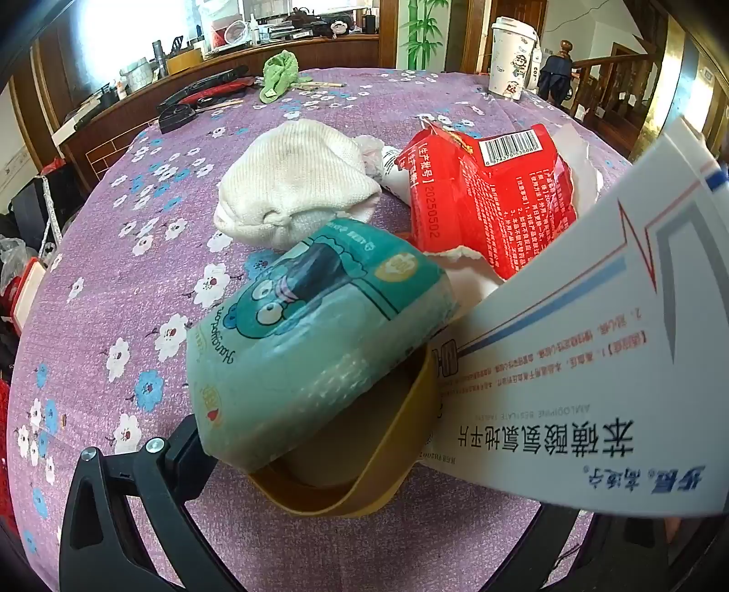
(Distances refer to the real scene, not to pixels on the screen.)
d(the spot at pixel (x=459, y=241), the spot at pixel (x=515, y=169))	0.059 m.
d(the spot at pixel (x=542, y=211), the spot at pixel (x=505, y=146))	0.040 m.
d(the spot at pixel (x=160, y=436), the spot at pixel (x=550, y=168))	0.216 m.
